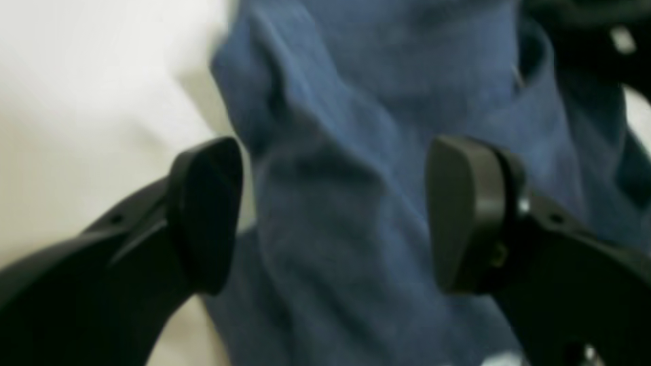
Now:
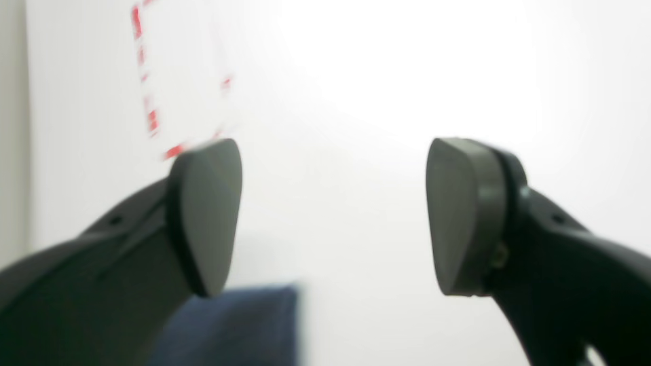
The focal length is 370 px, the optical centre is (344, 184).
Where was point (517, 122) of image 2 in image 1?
hidden
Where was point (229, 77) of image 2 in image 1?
out of view
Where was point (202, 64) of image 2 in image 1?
out of view
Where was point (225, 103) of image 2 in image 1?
out of view
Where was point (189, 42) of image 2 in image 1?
out of view
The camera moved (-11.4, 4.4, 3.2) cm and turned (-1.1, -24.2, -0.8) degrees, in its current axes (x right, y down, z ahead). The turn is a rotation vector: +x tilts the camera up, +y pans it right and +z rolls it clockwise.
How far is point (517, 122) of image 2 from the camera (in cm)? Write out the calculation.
In image 1: hidden, so can't triangulate
Estimated depth ≈ 19.5 cm
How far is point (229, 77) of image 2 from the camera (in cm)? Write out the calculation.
In image 1: out of view, so can't triangulate
Estimated depth ≈ 29.0 cm
